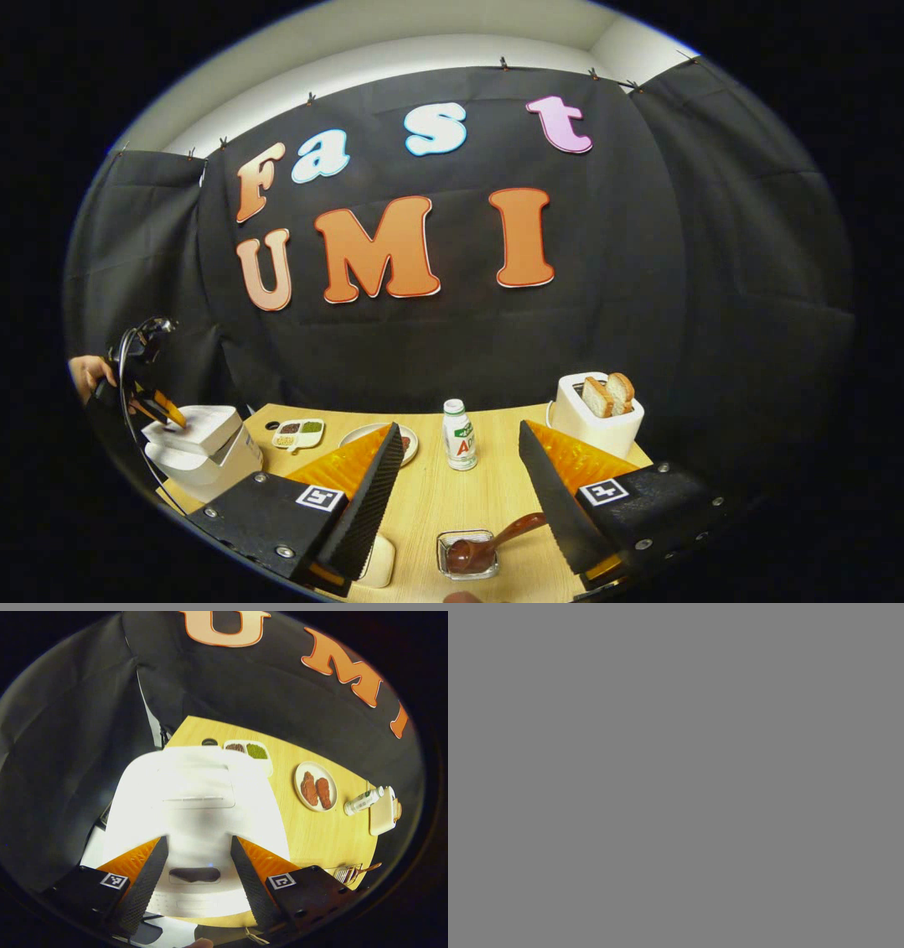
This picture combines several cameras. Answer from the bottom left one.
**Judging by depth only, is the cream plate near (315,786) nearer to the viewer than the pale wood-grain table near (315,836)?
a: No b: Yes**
a

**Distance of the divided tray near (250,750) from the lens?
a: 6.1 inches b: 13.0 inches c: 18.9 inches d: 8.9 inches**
c

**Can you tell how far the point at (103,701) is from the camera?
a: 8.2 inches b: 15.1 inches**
b

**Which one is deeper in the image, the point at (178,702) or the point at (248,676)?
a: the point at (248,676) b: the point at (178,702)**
b

